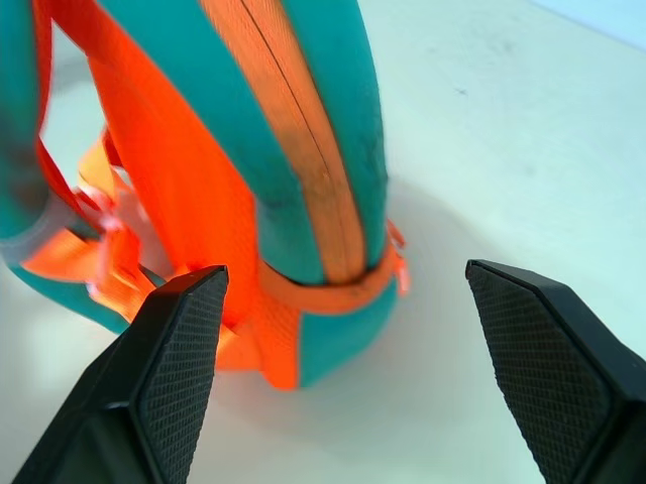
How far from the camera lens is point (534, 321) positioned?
75 millimetres

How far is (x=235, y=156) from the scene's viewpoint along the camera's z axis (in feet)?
0.321

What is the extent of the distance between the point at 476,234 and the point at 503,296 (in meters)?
0.180

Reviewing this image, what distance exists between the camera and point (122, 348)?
2.58 inches

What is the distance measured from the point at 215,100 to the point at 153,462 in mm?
73

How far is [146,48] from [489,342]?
4.03 inches

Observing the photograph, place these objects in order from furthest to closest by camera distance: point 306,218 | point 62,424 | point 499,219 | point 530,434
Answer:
point 499,219
point 306,218
point 530,434
point 62,424

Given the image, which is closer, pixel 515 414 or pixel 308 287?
pixel 515 414

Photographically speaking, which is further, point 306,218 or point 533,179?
point 533,179

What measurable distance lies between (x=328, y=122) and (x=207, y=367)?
61mm

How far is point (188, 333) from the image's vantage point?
75 mm

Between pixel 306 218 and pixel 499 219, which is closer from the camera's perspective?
pixel 306 218

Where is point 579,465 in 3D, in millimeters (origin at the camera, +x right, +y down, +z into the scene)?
(42, 36, 63)

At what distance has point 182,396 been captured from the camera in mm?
71

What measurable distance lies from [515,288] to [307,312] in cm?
6.9

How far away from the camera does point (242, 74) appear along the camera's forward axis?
0.087m

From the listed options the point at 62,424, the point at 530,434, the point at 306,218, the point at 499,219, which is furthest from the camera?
the point at 499,219

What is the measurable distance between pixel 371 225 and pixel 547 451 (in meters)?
0.066

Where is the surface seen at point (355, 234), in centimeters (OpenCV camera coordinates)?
(1.1, -0.2, 11.3)

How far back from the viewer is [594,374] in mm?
61

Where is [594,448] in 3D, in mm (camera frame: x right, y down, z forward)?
(43, 32, 61)

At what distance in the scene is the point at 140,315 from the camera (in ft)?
0.239

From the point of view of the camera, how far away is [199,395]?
79 millimetres
